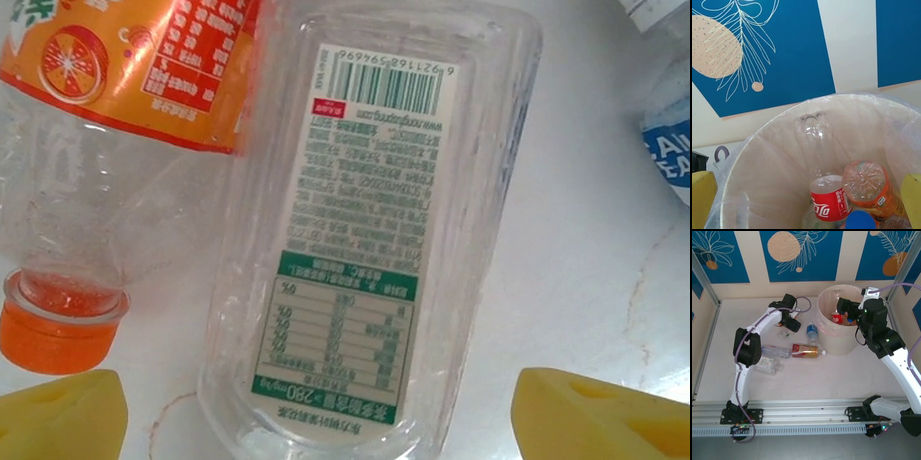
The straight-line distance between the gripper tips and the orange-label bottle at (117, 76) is 7.3 cm.
